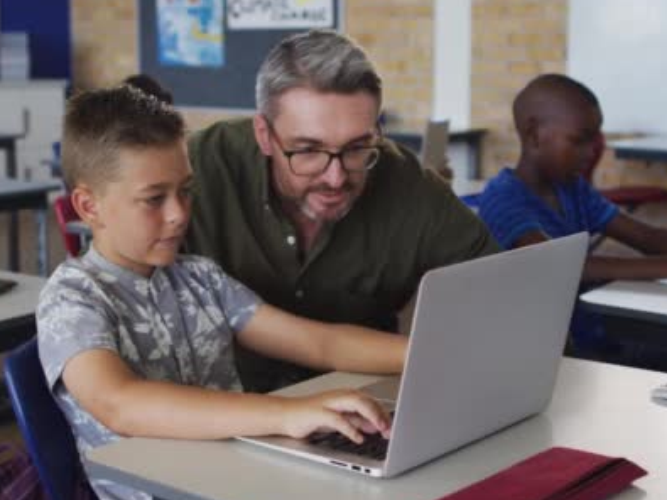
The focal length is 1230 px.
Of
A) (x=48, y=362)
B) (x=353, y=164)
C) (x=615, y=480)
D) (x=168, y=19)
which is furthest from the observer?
(x=168, y=19)

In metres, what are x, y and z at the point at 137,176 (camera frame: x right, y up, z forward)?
(-0.27, 0.10, 1.67)

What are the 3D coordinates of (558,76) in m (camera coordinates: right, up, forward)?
(0.53, 0.41, 2.89)

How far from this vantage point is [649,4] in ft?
18.5

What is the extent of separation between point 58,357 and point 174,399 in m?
0.18

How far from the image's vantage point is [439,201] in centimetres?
212

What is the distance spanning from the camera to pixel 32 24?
8095 mm

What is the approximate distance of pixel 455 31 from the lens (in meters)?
6.32

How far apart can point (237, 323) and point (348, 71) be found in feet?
1.35

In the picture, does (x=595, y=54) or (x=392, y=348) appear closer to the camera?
(x=392, y=348)

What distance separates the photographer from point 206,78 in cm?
742

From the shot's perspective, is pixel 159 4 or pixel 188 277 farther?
pixel 159 4

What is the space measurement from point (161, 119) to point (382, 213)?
0.50m

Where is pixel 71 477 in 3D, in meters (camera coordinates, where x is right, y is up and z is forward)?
(-0.36, -0.31, 1.66)

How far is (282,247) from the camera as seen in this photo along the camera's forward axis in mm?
2055

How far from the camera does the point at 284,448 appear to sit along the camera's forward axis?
141 centimetres

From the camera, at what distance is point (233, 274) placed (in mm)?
2081

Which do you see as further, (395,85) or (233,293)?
(395,85)

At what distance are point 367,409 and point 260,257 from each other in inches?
28.5

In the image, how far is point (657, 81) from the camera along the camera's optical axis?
570 cm

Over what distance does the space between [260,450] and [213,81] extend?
6.13 metres

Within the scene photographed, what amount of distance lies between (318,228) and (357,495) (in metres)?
0.82

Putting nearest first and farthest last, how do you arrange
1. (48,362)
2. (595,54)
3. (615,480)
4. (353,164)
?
(615,480) → (48,362) → (353,164) → (595,54)
